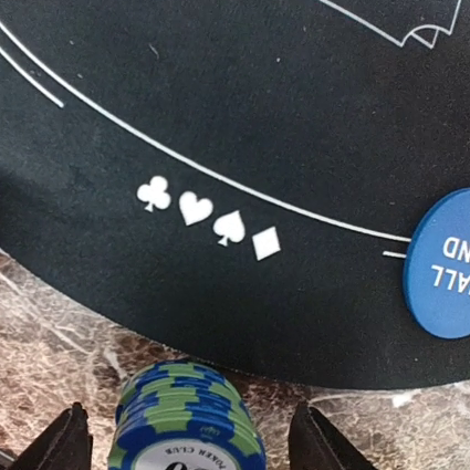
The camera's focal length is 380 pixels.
- If a conveyor moved the marble sideways until it reached the gripper, would it carry the marble right or left in the camera image?
A. left
B. right
- B
- To nudge the marble with the gripper, which way should the gripper head, right or left, from the camera's view?
A. left
B. right
- A
